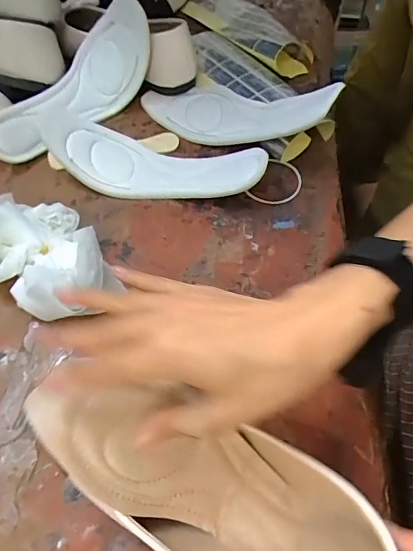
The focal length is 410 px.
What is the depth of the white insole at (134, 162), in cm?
42.5
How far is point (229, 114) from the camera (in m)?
0.441
